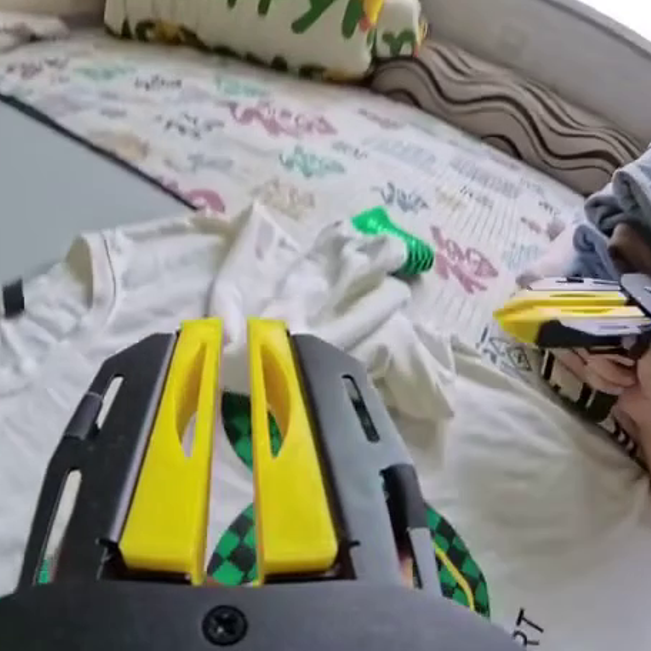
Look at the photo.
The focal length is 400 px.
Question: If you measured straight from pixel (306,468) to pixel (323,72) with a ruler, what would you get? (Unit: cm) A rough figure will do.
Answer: around 133 cm

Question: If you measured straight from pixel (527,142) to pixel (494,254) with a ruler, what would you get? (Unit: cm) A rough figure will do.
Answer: around 79 cm

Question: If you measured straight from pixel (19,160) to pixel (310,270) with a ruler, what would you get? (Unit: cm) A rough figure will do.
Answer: around 44 cm

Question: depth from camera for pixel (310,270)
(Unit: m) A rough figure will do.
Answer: around 0.39 m

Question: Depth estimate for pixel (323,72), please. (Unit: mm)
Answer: around 1123 mm

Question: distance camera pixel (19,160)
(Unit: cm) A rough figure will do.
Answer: around 42 cm

